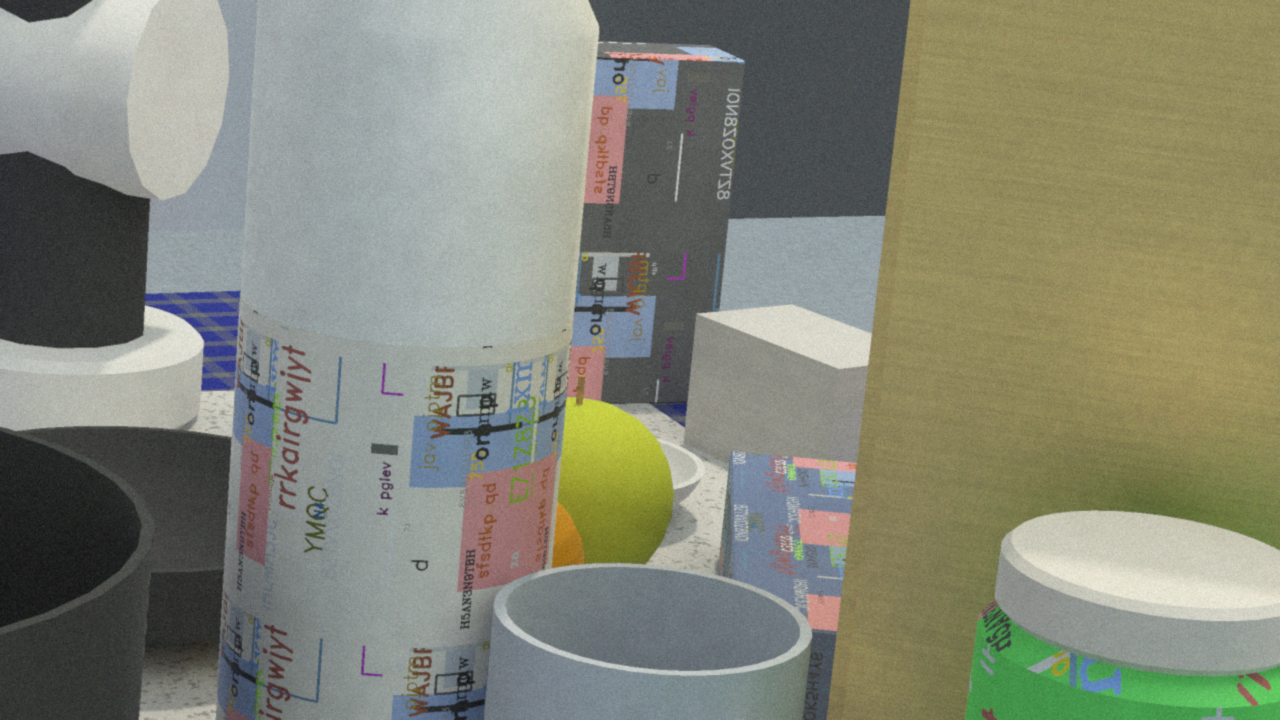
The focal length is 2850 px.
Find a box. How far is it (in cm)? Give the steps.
Location: (653, 216)
Edges: (639, 403), (672, 44)
Span in pixels = √((672 - 639)² + (403 - 44)²) = 361 px
Real span ≈ 15.8 cm
Depth = focal length × real span / span in pixels = 2850 × 15.8 / 361 = 124.7 cm
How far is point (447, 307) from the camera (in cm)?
71.1
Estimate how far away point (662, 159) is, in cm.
123.2
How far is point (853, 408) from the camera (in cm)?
113.6
